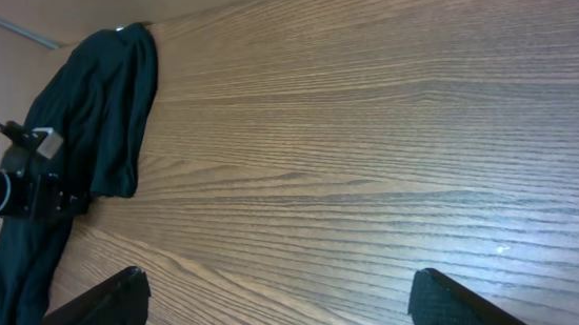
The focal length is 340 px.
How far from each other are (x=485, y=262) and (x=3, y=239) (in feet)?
2.412

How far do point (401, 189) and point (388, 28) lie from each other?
17.8 centimetres

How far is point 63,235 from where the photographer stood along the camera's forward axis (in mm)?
541

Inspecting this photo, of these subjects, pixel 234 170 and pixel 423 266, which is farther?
pixel 234 170

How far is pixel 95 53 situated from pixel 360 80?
581 millimetres

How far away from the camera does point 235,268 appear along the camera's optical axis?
366 millimetres

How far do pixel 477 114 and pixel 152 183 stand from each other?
0.409 meters

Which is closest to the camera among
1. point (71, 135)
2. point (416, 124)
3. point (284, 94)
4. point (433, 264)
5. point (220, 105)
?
point (433, 264)

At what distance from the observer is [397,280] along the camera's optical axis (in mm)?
284

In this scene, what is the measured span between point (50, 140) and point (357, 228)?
1.438 ft

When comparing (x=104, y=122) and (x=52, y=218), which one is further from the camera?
(x=104, y=122)

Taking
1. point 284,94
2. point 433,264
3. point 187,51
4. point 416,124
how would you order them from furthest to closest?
point 187,51, point 284,94, point 416,124, point 433,264

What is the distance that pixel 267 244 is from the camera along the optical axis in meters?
0.356

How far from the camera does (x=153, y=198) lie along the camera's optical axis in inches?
18.50

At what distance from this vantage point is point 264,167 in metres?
0.390

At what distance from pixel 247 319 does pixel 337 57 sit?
296 mm

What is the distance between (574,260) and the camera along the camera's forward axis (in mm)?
234

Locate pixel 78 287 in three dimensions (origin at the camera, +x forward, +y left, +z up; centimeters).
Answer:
(48.9, 31.0, -18.4)

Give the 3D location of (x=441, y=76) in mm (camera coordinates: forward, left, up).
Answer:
(321, -142, 81)

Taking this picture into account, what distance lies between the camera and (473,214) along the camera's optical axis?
0.894 feet

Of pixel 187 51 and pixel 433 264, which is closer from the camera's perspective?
pixel 433 264

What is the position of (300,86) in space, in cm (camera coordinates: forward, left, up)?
(40.2, -1.3, 8.9)

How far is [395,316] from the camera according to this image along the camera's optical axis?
276 mm
